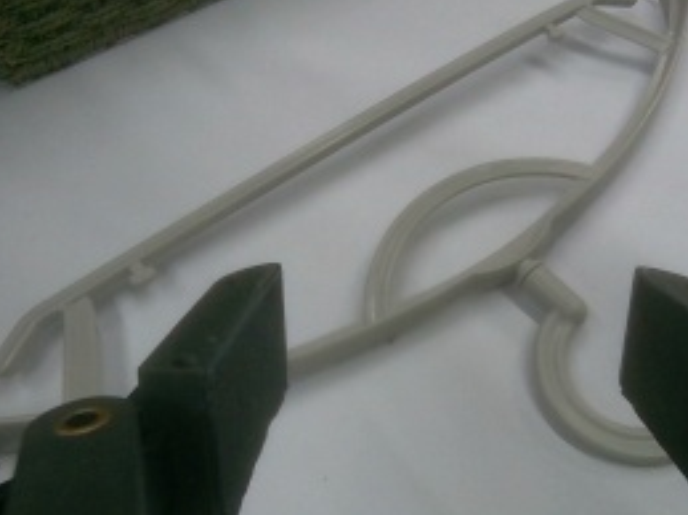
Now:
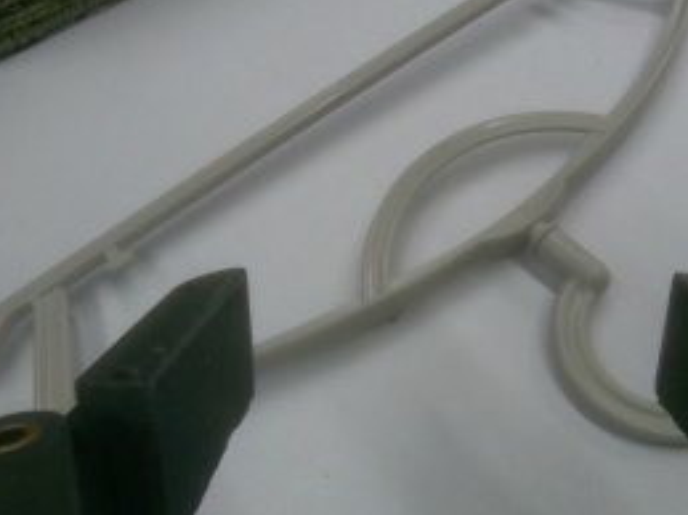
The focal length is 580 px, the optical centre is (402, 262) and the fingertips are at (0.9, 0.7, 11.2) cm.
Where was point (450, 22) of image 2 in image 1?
[454, 70]
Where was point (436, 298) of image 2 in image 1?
[431, 324]
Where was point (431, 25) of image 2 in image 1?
[438, 71]
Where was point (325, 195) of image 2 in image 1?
[333, 224]
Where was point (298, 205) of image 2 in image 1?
[309, 232]
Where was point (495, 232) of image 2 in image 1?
[486, 266]
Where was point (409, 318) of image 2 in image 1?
[405, 341]
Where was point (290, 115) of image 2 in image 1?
[306, 148]
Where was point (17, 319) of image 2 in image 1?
[46, 325]
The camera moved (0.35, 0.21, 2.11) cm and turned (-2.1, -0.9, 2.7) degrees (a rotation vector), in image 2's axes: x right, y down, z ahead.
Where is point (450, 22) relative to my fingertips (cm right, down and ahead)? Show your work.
In image 1: (454, 70)
Lens distortion: small
Without the rotation = (454, 70) rotated by (2.1, 0.9, -2.7) degrees = (454, 43)
Shift in y = 43 - 22 = 21 px
Pixels from centre = 43 - 262 = -219 px
Depth = (focal length * move down - pixels from centre * move ahead) / shift = (580 * 0.21 - (-219) * 2.11) / 21 = (121.8 - (-462.09)) / 21 = 583.89 / 21 = 27.8 cm
Right of the camera = (x - centre x) * depth / focal length = (450 - 402) * 27.8 / 580 = 2.3 cm
Down from the camera = (y - centre y) * depth / focal length = (22 - 262) * 27.8 / 580 = -11.5 cm
Offset = (right, down, depth) - fingertips = (2.3, -11.5, 27.8) - (0.9, 0.7, 11.2) = (1.4, -12.2, 16.6) cm
Between the fingers? no
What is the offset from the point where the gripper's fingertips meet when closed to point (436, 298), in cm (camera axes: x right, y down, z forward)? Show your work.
In image 1: (431, 324)
Lens distortion: small
Without the rotation = (431, 324) rotated by (2.1, 0.9, -2.7) degrees = (442, 301)
Shift in x = 442 - 436 = 6 px, too small to triangulate
Estimated depth ~ 19.7 cm
Right of the camera = (x - centre x) * depth / focal length = (436 - 402) * 19.7 / 580 = 1.2 cm
Down from the camera = (y - centre y) * depth / focal length = (298 - 262) * 19.7 / 580 = 1.2 cm
Offset = (right, down, depth) - fingertips = (1.2, 1.2, 19.7) - (0.9, 0.7, 11.2) = (0.3, 0.5, 8.5) cm
Between the fingers? no
